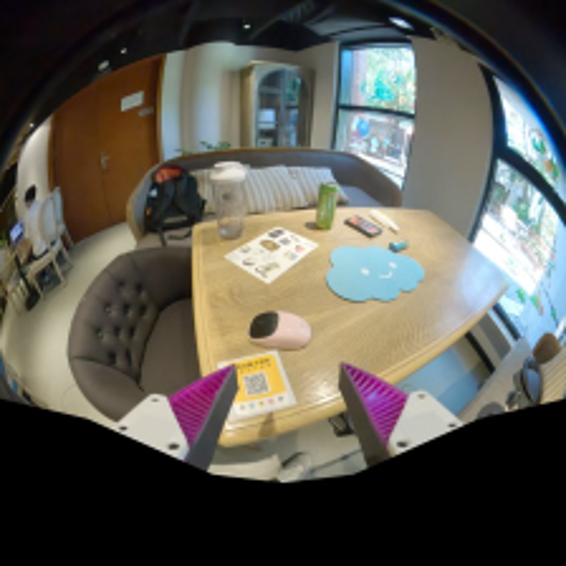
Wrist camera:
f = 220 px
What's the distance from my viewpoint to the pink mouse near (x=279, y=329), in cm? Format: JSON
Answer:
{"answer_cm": 34.4}
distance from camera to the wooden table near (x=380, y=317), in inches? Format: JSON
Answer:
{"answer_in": 16.4}
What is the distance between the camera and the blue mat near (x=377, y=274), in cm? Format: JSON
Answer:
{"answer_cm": 51.9}
